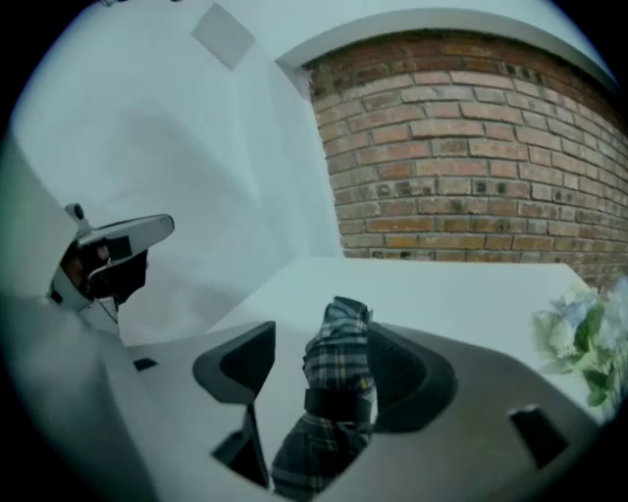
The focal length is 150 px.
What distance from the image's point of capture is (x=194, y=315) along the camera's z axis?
0.320 m

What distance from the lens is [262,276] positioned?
499 millimetres

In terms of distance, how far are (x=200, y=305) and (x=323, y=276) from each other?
1.147 feet

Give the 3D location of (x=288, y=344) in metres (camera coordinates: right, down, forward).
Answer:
(-0.044, 0.149, 0.207)

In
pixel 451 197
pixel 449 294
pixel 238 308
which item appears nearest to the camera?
pixel 449 294

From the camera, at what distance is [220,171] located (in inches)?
14.02

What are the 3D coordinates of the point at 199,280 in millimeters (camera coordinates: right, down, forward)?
(-316, 83, 334)

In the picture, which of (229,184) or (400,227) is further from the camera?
(400,227)

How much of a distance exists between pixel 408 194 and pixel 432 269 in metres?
0.275

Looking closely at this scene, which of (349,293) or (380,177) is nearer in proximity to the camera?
(349,293)

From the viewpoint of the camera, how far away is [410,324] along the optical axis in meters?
0.187

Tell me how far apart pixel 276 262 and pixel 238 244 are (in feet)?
0.517

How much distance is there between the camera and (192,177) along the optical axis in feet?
0.963

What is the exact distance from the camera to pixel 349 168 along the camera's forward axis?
0.478 meters

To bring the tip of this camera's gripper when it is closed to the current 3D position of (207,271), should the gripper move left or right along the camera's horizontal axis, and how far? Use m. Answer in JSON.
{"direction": "left", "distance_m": 0.294}

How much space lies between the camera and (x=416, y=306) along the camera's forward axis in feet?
0.690

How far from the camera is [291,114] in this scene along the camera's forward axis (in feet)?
1.236

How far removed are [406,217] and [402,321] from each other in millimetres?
386

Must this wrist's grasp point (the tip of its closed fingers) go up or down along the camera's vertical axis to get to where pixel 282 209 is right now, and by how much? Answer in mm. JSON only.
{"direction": "up", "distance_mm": 187}

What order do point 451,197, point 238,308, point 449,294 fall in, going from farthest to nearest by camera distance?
point 451,197, point 238,308, point 449,294

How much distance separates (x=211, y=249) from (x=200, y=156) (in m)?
0.261

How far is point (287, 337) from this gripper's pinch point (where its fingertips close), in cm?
15.2

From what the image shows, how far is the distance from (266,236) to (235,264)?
5.65 inches

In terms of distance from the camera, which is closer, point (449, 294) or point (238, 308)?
point (449, 294)

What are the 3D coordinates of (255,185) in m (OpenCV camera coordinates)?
(-0.199, -0.208, 0.438)

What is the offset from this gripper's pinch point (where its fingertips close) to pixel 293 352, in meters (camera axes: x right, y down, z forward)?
(-0.027, 0.100, 0.087)

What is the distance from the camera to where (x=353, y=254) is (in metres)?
0.619
